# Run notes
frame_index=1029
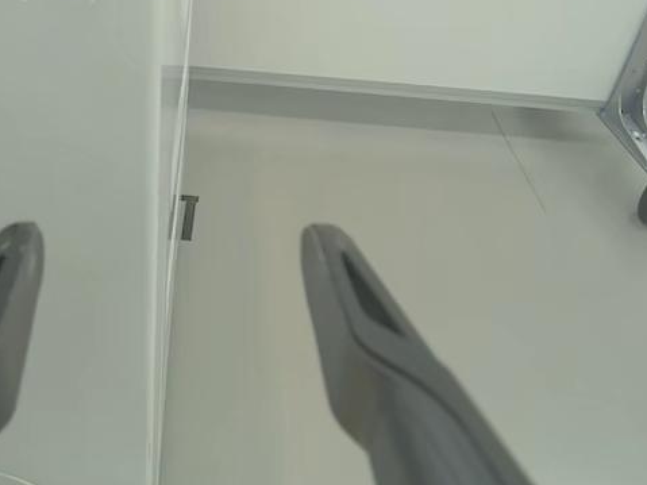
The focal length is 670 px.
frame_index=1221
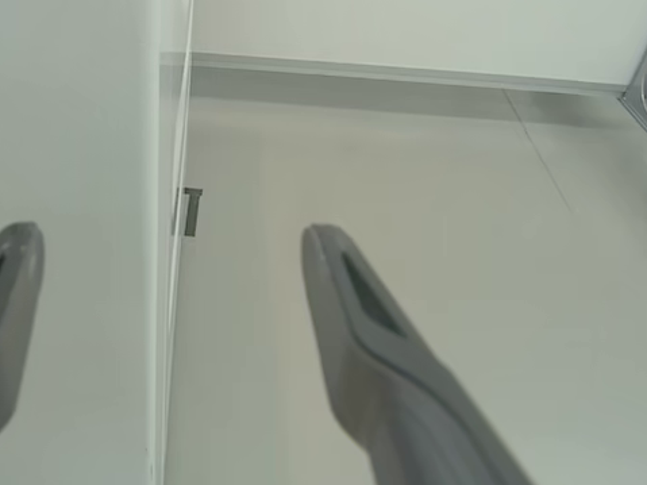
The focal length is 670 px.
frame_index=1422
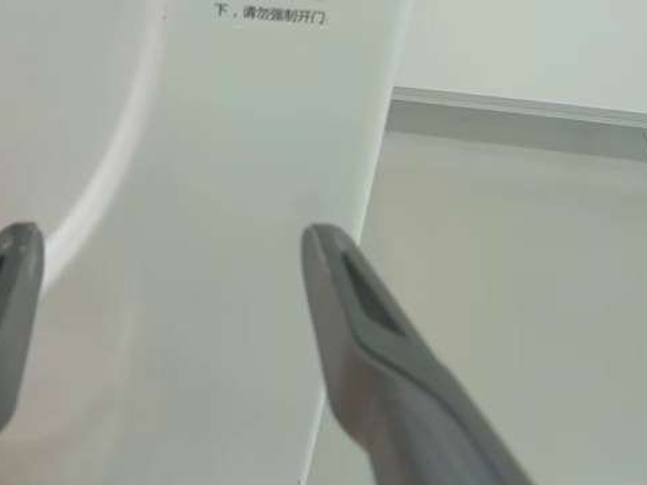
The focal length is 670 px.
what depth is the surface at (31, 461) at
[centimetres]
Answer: It's roughly 31.5 cm from the lens.
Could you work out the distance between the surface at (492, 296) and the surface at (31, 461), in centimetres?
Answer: About 50.5 cm apart.
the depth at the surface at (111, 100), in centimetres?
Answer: Maybe 19.4 cm.
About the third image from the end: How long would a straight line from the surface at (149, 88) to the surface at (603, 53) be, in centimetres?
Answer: The distance is about 82.9 cm.
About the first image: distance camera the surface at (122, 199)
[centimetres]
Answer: The camera is 23.2 cm from the surface at (122, 199).
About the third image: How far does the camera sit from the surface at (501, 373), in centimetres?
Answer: I'd say 64.5 cm.
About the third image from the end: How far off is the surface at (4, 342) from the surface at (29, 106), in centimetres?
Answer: Just about 14.8 cm.
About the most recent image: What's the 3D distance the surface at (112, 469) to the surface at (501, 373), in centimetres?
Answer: About 41.2 cm, straight-line.
